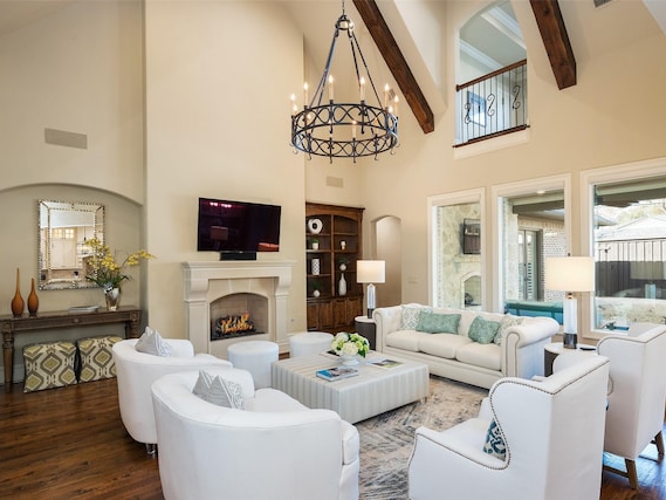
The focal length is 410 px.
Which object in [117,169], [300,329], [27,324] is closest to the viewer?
[27,324]

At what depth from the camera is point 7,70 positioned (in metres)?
5.01

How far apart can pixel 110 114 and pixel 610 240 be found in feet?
22.2

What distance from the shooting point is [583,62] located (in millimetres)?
5154

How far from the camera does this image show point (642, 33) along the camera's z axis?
183 inches

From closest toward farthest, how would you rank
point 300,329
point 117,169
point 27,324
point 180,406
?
point 180,406
point 27,324
point 117,169
point 300,329

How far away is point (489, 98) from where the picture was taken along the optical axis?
21.3 feet

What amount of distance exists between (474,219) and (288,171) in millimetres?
3172

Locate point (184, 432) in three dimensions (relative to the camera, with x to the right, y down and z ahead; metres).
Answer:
(-0.65, 0.79, 1.80)

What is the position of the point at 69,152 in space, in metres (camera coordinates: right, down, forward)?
(-3.40, -1.26, 5.38)

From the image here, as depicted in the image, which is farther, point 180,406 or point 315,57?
point 315,57

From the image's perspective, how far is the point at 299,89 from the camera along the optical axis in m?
7.07

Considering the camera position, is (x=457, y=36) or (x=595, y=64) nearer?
(x=595, y=64)

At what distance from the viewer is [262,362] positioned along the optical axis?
15.1 feet

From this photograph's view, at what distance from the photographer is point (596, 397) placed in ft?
6.37

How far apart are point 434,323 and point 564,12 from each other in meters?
4.22

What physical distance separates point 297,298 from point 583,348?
443 cm

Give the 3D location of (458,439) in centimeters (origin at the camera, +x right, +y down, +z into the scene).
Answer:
(67, 102, 220)

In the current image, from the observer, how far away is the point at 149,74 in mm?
5717

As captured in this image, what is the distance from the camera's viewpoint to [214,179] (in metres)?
6.27

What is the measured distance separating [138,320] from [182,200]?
1.76 m

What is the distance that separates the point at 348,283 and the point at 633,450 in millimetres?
6047

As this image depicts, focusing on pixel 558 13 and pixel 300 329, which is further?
pixel 300 329
